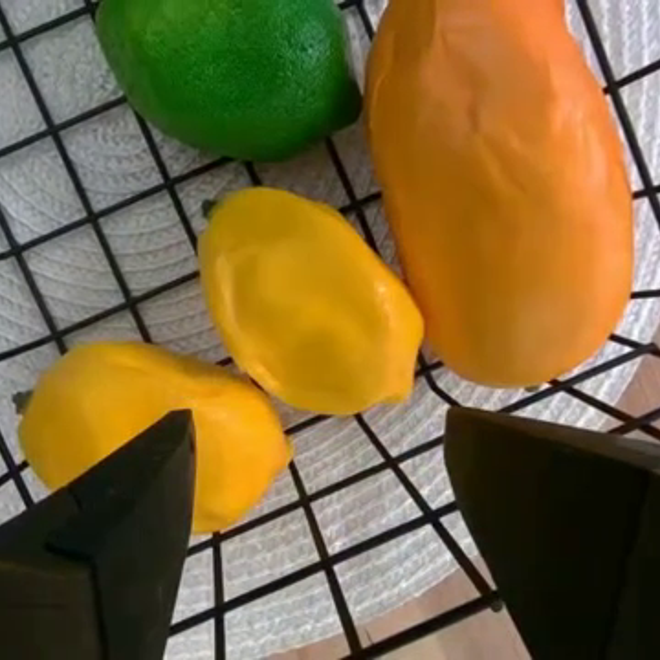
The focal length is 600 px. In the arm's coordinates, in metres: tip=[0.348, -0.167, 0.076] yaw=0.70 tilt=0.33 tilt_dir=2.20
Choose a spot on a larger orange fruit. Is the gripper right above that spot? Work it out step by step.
Larger orange fruit: pixel (499, 184)
Spot straight below the gripper: (304, 397)
Gap right in the image ≈ 0.042 m
Gap up in the image ≈ 0.051 m
Image right, in the arm's axes = (cos(yaw), sin(yaw)) = (cos(0.70), sin(0.70)) = (0.765, 0.644)
Image up, in the arm's axes = (-sin(yaw), cos(yaw)) = (-0.644, 0.765)
Move = gap right * image right + gap up * image up = 0.042 * (0.765, 0.644) + 0.051 * (-0.644, 0.765) = (-0.001, 0.066) m
Goal = tip + move = (0.348, -0.167) + (-0.001, 0.066) = (0.347, -0.101) m
Distance to move = sqrt((-0.001)^2 + 0.066^2) = 0.066 m
Lined up (within 0.02 m)? 0.066 >= 0.02, so no
